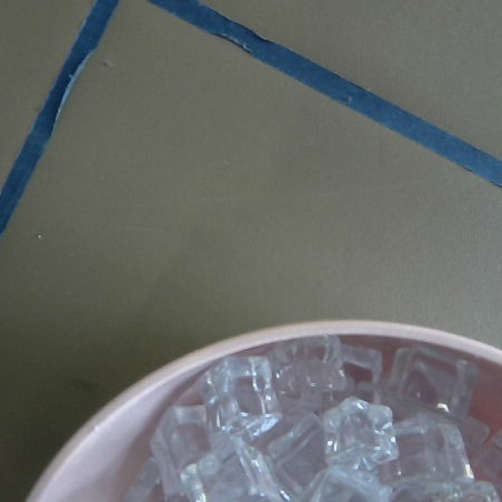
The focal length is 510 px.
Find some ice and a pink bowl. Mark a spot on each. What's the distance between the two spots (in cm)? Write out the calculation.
Ice: at (437, 380), depth ≈ 17.1 cm
Pink bowl: at (79, 491), depth ≈ 16.2 cm
Offset in the image plane ≈ 12.1 cm
Depth offset = 17.1 - 16.2 = 0.9 cm
Distance = √(offset in the image plane² + depth offset²) = √(12.1² + 0.9²) = 12.1 cm
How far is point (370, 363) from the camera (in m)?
0.174
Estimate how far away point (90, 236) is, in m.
0.234
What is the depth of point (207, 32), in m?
0.226
